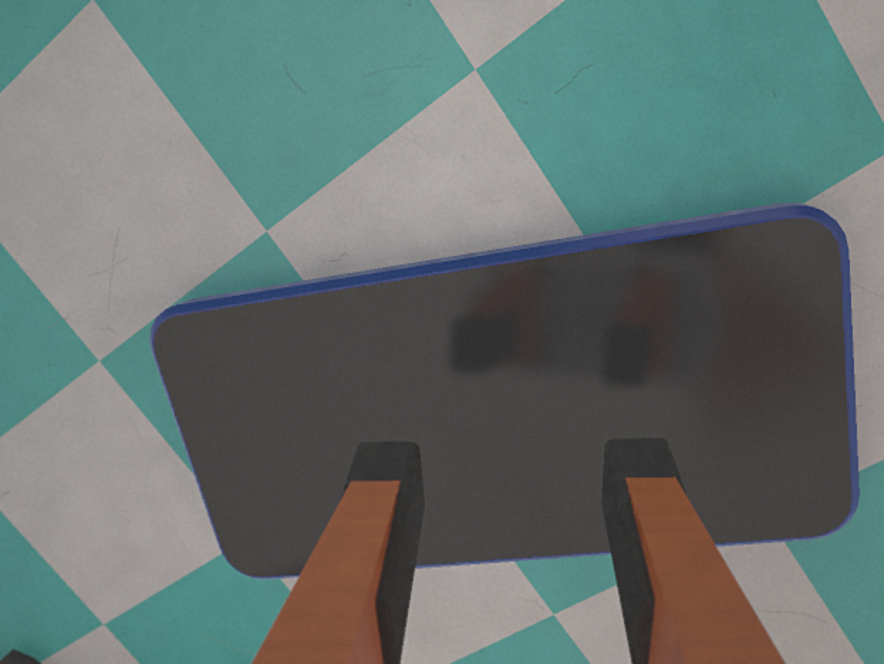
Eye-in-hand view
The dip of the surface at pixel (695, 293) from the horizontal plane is 0°.
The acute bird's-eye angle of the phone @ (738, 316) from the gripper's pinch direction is 10°.
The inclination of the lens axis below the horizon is 68°.
